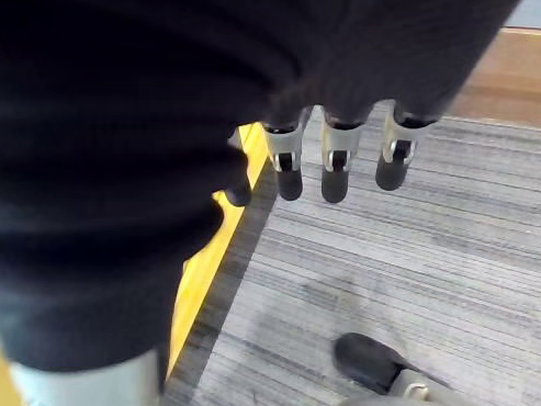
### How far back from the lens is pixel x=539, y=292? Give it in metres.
The camera is 0.460 metres from pixel x=539, y=292.

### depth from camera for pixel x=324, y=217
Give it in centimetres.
It's about 58.9 centimetres away.

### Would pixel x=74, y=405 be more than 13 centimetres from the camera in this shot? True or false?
False.

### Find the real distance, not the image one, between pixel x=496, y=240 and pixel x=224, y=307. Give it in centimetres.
I get 43.7 centimetres.

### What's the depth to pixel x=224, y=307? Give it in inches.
The camera is 22.9 inches from pixel x=224, y=307.

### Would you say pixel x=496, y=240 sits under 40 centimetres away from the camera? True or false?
False.

